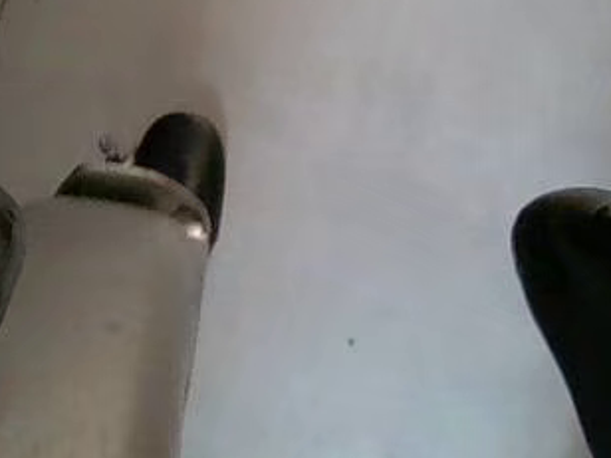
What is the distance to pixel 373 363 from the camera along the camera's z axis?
26.37 inches

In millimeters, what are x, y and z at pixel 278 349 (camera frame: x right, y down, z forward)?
(-23, 95, 656)

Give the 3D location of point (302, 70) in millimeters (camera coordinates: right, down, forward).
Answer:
(-3, -123, 621)

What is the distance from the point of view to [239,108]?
0.62 metres

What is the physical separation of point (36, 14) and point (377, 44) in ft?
0.87

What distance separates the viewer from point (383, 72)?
63.1cm

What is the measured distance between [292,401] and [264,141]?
210 millimetres

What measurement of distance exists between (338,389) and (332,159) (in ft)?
0.61

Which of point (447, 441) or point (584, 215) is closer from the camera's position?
point (584, 215)

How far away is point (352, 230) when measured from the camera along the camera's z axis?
0.65m

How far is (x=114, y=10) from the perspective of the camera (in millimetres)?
587

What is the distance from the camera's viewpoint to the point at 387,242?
25.70 inches

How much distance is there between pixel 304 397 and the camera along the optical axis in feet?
2.19

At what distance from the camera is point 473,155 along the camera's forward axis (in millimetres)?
652

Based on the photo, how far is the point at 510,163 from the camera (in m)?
0.66

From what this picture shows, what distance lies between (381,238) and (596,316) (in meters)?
0.56

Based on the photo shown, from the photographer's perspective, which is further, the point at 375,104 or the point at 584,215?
the point at 375,104

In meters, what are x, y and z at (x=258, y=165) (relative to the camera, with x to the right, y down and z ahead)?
(-0.037, -0.050, 0.628)

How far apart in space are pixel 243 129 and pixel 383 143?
0.365 ft
